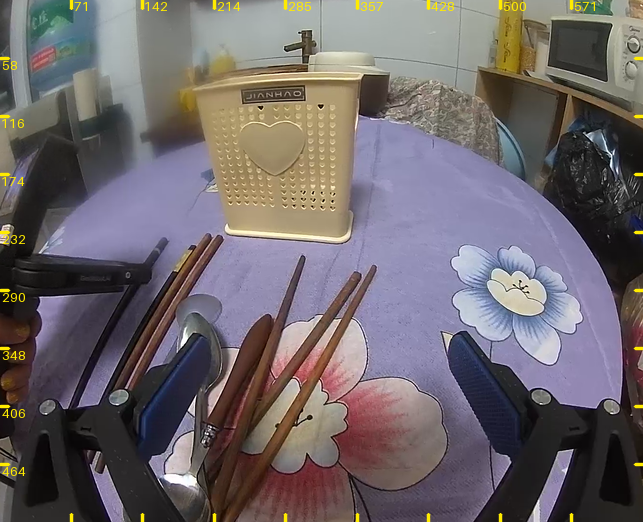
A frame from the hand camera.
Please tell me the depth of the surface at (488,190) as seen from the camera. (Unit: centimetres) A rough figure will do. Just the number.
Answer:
36
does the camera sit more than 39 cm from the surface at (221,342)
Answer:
No.
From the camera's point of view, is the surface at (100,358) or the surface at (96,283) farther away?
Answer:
surface at (100,358)
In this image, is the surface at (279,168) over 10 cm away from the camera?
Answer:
Yes.
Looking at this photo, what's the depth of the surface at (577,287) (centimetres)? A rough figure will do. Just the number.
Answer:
22
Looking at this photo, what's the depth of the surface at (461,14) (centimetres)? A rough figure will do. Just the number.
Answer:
80
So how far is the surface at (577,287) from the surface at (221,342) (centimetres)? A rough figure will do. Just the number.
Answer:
33
